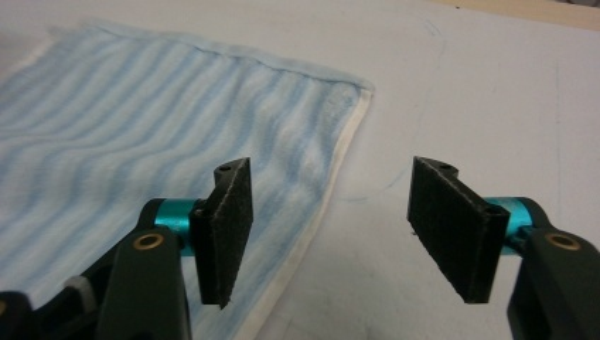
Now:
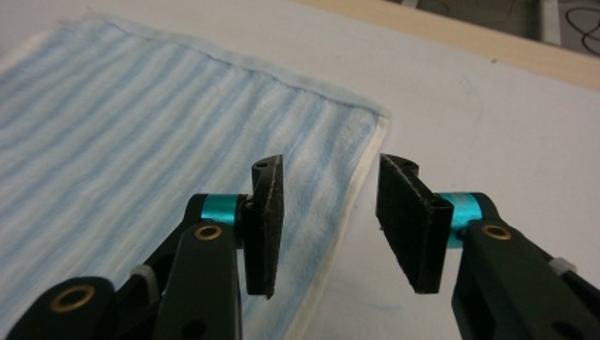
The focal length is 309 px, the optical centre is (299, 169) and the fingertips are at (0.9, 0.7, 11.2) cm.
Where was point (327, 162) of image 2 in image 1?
[312, 134]
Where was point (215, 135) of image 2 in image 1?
[206, 118]
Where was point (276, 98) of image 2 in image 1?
[261, 80]
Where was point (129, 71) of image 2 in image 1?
[122, 68]
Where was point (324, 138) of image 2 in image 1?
[308, 113]
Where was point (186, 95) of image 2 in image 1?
[176, 85]
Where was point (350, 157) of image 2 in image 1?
[332, 129]
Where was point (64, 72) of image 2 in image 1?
[63, 75]
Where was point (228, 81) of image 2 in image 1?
[216, 69]
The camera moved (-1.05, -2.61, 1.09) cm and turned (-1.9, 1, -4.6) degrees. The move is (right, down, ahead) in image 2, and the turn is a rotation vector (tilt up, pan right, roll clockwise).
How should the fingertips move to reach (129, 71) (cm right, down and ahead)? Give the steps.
In image 1: (122, 68)
Lens distortion: small
Corrected for the turn = (122, 68) rotated by (1.9, -1, 4.6) degrees = (122, 41)
Disparity in y = 41 - 71 = -30 px
Pixels from centre = 41 - 169 = -128 px
Depth = (focal length × move down - pixels from centre × move ahead) / disparity = (309 × (-2.61) - (-128) × 1.09) / (-30) = (-806.49 - (-139.52)) / (-30) = -666.97 / (-30) = 22.2 cm
Right of the camera ≈ -12.4 cm
Down from the camera ≈ -7.1 cm
From the fingertips = (right, down, depth) - fingertips = (-12.4, -7.1, 22.2) - (0.9, 0.7, 11.2) = (-13.3, -7.8, 11.0) cm
Is that point where the fingertips would close? no
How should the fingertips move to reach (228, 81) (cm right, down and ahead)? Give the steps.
In image 1: (216, 69)
Lens distortion: small
Corrected for the turn = (216, 69) rotated by (1.9, -1, 4.6) degrees = (218, 50)
Disparity in y = 50 - 81 = -31 px
Pixels from centre = 50 - 169 = -119 px
Depth = (focal length × move down - pixels from centre × move ahead) / disparity = (309 × (-2.61) - (-119) × 1.09) / (-31) = (-806.49 - (-129.71)) / (-31) = -676.78 / (-31) = 21.8 cm
Right of the camera = (x - centre x) × depth / focal length = (228 - 299) × 21.8 / 309 = -5.0 cm
Down from the camera = (y - centre y) × depth / focal length = (81 - 169) × 21.8 / 309 = -6.2 cm
From the fingertips = (right, down, depth) - fingertips = (-5.0, -6.2, 21.8) - (0.9, 0.7, 11.2) = (-5.9, -6.9, 10.6) cm
Is that point where the fingertips would close? no
